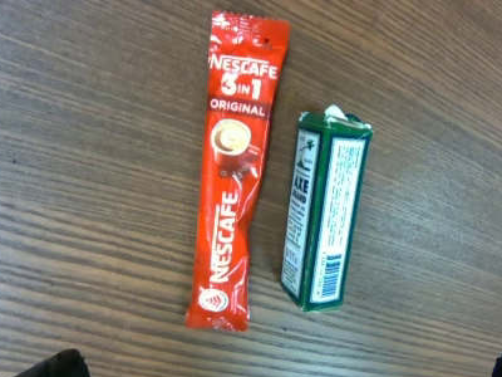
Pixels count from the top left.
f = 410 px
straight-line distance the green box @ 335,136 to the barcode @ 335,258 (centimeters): 6.1
